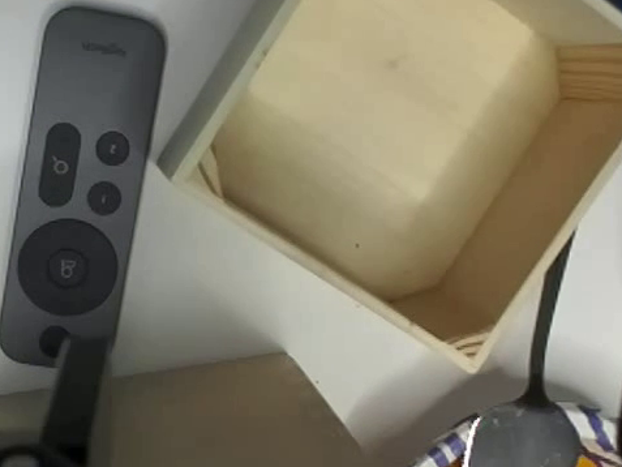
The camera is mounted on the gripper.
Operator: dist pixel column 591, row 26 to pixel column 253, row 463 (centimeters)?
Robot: 19.8 centimeters.
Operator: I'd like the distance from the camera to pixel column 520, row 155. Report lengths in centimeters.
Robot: 40.8 centimeters.
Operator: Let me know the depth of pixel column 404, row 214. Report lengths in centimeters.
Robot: 40.1 centimeters.
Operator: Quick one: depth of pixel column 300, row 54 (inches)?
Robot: 14.9 inches.
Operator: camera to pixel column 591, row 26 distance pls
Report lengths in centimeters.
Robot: 36.1 centimeters.
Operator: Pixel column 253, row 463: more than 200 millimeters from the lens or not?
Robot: Yes.
